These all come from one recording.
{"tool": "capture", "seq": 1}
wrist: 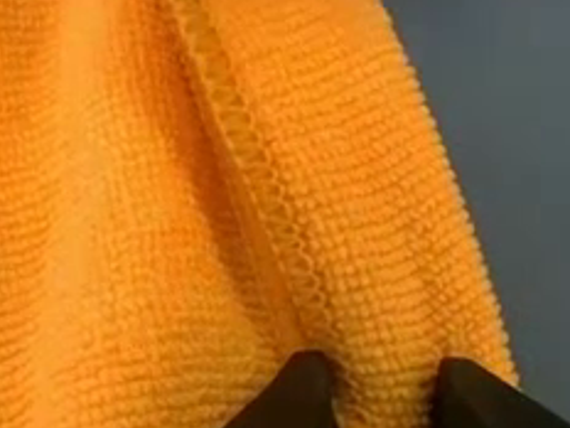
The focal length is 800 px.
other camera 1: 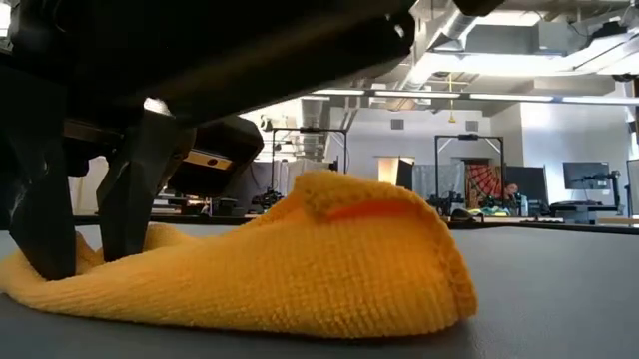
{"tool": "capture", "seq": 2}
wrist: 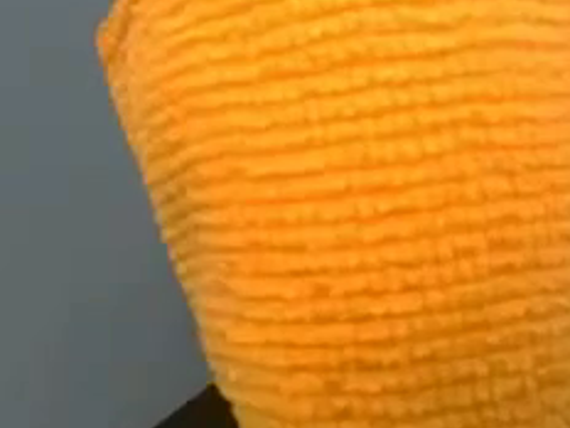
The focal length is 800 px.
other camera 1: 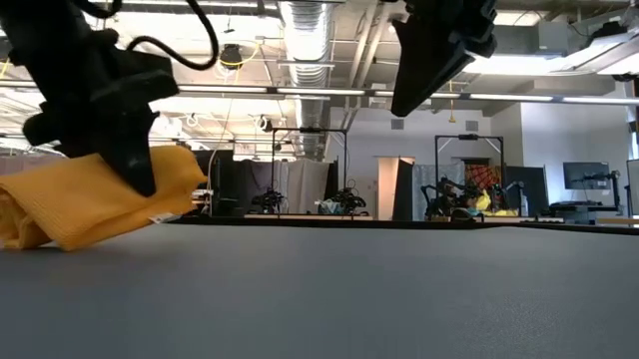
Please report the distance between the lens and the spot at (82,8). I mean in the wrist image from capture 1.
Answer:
I'd say 0.141m.
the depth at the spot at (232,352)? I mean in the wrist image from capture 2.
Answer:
The spot at (232,352) sits about 0.076m away.
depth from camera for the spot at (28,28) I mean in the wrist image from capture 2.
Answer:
I'd say 0.178m.
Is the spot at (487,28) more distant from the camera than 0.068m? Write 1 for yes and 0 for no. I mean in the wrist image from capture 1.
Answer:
1
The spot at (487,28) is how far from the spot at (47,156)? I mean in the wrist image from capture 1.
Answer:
About 0.080m.
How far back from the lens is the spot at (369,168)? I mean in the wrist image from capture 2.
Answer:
The spot at (369,168) sits about 0.069m away.
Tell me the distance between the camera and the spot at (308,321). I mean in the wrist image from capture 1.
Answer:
Estimated at 0.114m.
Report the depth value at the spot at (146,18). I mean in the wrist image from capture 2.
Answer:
I'd say 0.077m.
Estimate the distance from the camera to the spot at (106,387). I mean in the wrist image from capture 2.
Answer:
Somewhere near 0.158m.
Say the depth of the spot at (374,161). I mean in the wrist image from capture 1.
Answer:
Looks like 0.119m.
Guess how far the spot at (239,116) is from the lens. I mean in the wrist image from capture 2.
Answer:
It's roughly 0.072m from the lens.
